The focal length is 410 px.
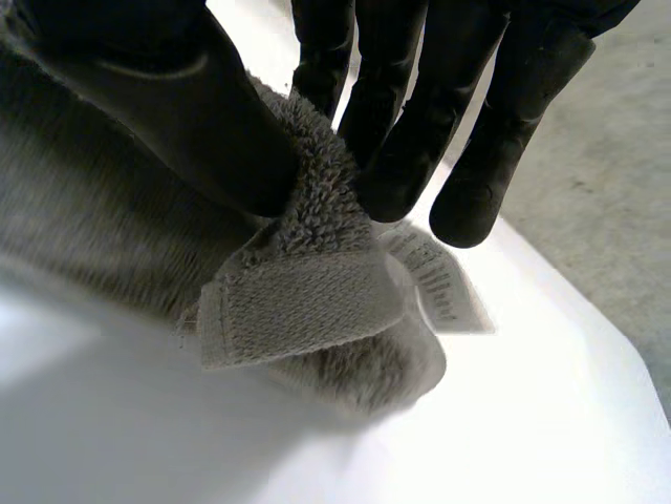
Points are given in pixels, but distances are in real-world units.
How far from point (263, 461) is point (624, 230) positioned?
621 millimetres

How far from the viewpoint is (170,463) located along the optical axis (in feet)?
0.406

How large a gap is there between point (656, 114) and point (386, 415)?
576mm

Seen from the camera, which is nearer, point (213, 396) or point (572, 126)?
point (213, 396)

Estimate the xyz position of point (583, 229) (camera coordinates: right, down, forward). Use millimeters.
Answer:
(367, -28, 597)

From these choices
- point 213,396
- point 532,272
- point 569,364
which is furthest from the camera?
point 532,272

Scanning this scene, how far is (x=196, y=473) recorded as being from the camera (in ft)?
0.414

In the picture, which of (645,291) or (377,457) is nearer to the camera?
(377,457)

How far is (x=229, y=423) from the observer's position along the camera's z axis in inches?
5.63

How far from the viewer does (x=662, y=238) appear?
556 mm

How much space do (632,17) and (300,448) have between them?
25.34 inches

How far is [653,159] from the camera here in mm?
539

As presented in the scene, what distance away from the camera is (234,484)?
0.130m

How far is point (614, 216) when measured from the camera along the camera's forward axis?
0.575 meters

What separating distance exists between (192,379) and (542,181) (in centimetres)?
60.3

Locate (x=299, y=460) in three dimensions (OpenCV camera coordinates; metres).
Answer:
(-0.012, 0.076, 0.148)

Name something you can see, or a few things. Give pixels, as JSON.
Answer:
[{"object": "label", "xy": [435, 277]}]

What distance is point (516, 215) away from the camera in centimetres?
63.5
